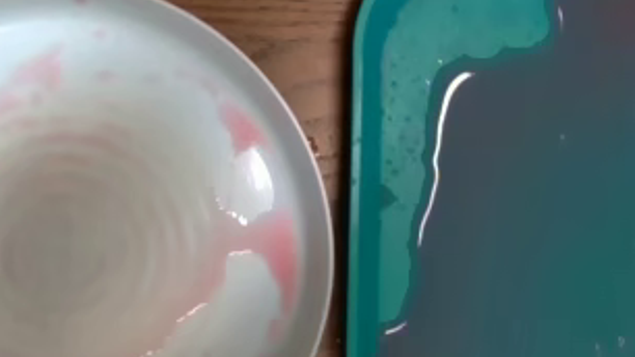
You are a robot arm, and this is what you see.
| the point at (158, 293) depth | 24.8 cm |
| the point at (424, 297) distance to camera | 26.5 cm |
| the point at (57, 262) depth from viewpoint | 24.5 cm |
| the point at (455, 241) depth (from camera) | 26.6 cm |
